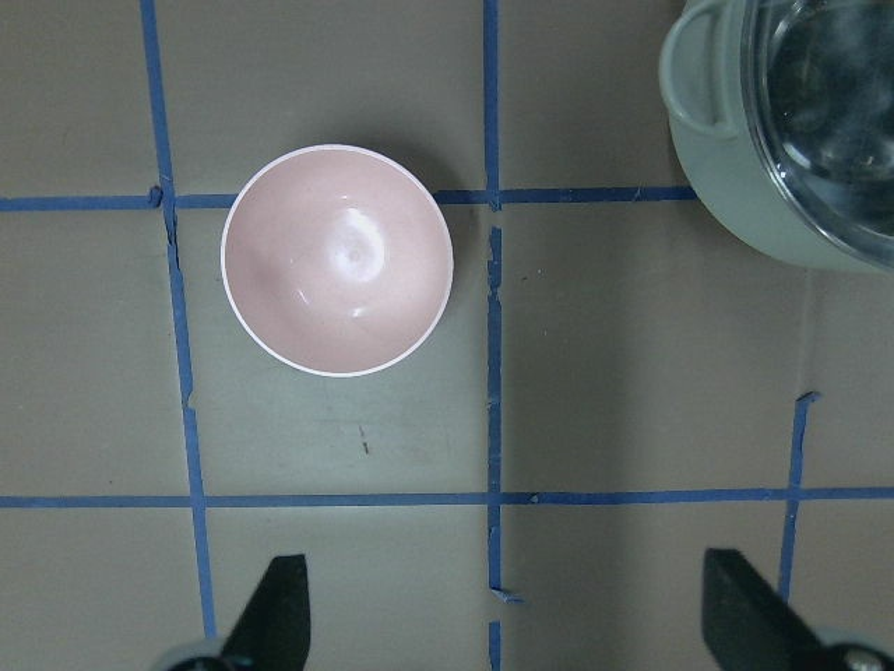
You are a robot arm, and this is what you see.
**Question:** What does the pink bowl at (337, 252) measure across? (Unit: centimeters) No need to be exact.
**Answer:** 15

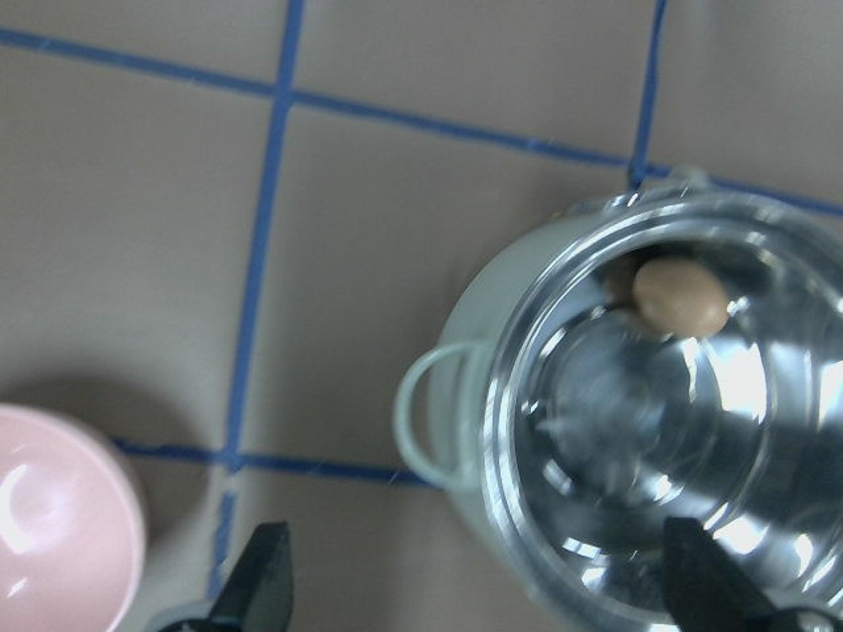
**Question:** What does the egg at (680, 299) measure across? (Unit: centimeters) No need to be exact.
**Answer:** 5

